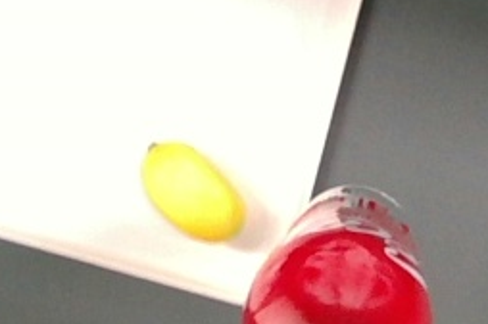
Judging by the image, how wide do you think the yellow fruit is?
about 4.8 centimeters
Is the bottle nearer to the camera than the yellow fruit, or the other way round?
the bottle
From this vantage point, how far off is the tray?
about 54.3 centimeters
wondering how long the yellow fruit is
about 8.3 centimeters
